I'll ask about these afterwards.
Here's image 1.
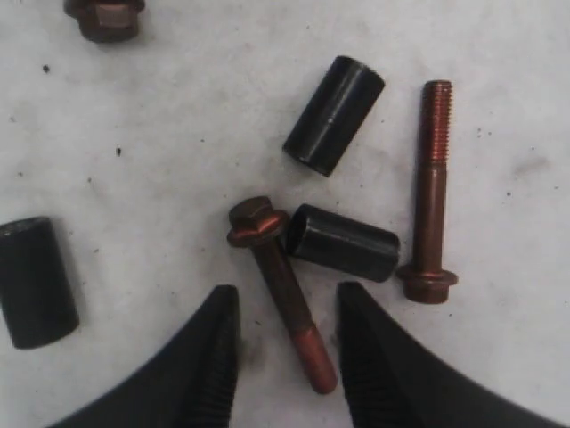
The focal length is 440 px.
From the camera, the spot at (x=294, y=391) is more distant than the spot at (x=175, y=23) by 27 millimetres.
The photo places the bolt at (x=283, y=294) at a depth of 142 millimetres.
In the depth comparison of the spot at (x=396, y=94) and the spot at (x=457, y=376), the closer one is the spot at (x=457, y=376).
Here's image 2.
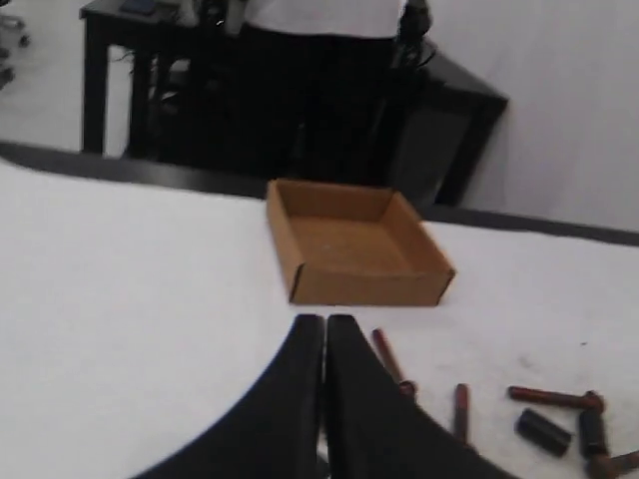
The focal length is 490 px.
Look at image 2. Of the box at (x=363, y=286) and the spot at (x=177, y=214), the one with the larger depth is the spot at (x=177, y=214).
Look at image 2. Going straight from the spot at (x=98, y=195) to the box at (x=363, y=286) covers 282 millimetres.
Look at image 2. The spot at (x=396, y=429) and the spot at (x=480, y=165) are 1536 millimetres apart.
